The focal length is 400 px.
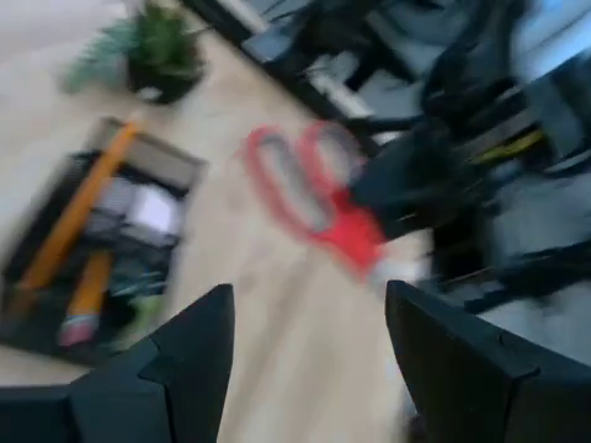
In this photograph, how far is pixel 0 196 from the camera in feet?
1.015

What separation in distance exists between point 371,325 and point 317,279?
87 millimetres

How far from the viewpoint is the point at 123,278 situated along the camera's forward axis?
312mm

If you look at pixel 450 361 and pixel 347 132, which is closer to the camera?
pixel 450 361

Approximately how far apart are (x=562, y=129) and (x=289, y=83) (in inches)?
20.03

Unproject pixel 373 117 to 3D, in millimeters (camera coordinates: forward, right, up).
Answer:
(681, 130, 175)

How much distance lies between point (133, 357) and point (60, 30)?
1.717 feet

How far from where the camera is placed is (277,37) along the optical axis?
0.717 m

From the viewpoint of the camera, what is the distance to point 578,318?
3070mm

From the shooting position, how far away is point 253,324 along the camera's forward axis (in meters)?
0.386

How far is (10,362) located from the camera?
0.836ft

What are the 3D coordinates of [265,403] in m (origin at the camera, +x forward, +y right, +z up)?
(0.349, -0.027, -0.161)

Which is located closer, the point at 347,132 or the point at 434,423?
the point at 434,423

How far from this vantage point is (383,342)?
482 mm

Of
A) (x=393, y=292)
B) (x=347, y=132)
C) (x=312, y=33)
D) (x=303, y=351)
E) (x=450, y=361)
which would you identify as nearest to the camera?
(x=450, y=361)

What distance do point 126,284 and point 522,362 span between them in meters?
0.304

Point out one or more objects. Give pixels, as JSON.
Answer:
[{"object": "scissors", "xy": [314, 197]}]

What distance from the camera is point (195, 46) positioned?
0.425m
